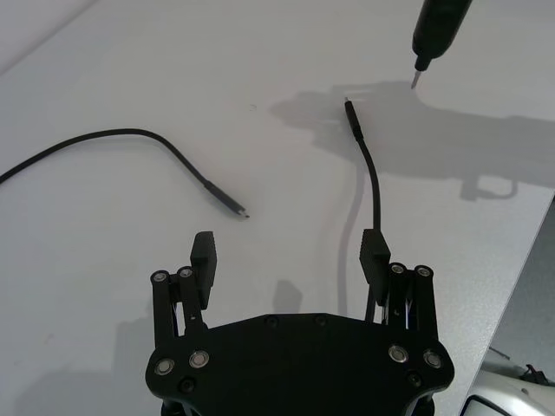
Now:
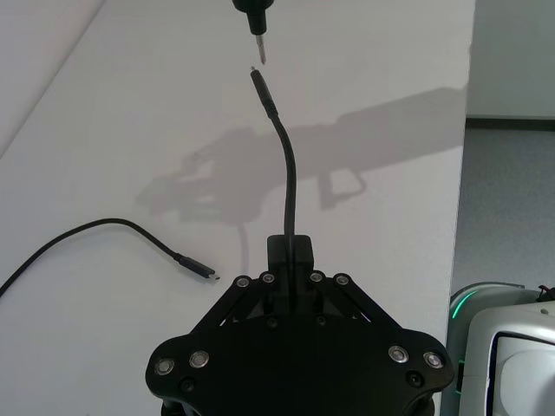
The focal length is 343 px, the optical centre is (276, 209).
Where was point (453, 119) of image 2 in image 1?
[551, 168]
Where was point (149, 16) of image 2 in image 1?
out of view
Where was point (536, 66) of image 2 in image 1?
out of view
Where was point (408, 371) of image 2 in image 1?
on the gripper
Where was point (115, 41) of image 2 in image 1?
out of view
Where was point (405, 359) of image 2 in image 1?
on the gripper
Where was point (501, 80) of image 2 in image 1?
out of view
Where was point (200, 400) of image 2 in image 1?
on the gripper
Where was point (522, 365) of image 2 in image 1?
out of view
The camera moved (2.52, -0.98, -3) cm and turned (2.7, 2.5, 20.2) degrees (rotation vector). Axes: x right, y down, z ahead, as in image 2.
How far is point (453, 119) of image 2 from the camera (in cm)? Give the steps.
In image 1: (551, 168)
Lens distortion: small
With the camera's turn undone = (551, 168) rotated by (-2.7, -2.5, -20.2) degrees = (498, 99)
Disparity in x = 498 - 453 = 45 px
Pixels from centre = 498 - 276 = 222 px
Depth = (focal length * move right - pixels from centre * move ahead) / disparity = (343 * 2.52 - 222 * (-3)) / 45 = (864.36 - (-666)) / 45 = 1530.36 / 45 = 34.0 cm
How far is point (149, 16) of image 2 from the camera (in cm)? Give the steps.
In image 1: out of view, so can't triangulate
Depth ≈ 49.9 cm
